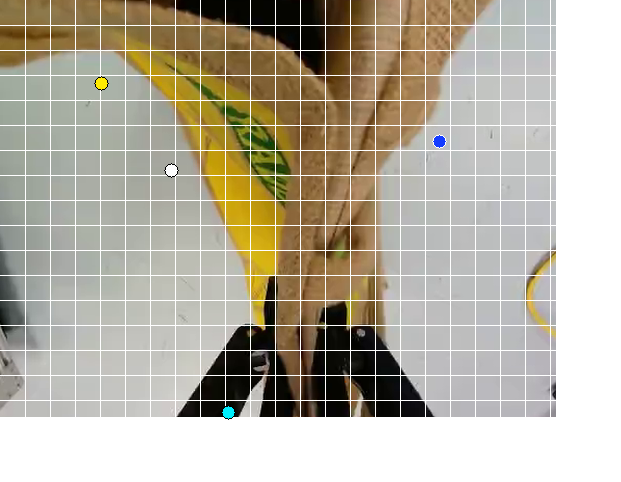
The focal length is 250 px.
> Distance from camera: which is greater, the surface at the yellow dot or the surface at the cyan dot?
surface at the yellow dot
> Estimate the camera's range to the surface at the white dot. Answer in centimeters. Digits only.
37.6
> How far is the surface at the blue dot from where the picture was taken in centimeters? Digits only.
34.2
